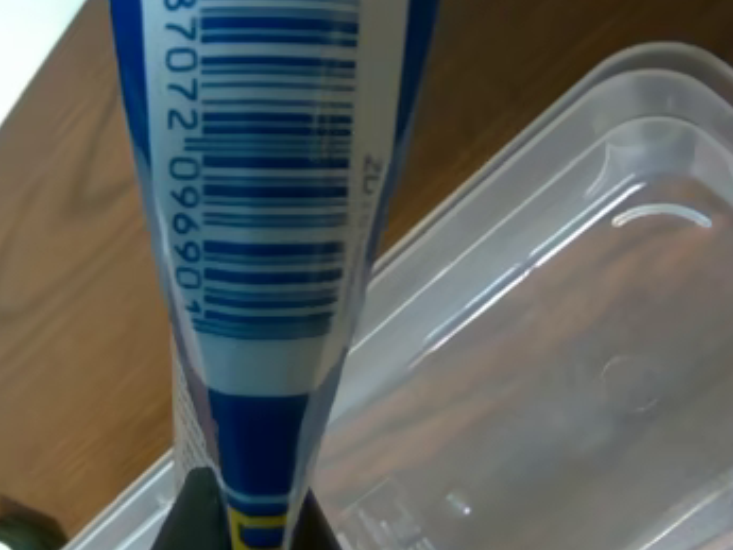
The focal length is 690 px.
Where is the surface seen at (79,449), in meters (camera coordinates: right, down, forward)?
(-0.171, 0.105, 0.390)

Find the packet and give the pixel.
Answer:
(264, 211)

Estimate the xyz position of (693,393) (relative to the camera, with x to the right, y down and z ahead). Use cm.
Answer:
(11.4, 4.2, 26.8)

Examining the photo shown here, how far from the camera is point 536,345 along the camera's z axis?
291 millimetres

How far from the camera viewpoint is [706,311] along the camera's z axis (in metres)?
0.269

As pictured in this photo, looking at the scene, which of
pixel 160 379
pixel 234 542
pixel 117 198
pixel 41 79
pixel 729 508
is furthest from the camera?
pixel 41 79

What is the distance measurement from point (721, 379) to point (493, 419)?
8.1 cm

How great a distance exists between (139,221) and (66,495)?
6.76 inches

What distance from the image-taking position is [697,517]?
0.864ft

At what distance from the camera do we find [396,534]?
0.307 meters

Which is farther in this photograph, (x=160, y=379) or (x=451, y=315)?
(x=160, y=379)

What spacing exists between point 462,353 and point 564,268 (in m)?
0.053

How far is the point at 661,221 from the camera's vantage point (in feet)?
0.908

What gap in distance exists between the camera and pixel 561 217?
0.941ft

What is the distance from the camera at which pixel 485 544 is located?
291 millimetres

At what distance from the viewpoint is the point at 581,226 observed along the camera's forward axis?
0.288 metres

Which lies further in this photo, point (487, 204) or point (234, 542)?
point (487, 204)

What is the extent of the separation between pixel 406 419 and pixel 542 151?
0.485ft
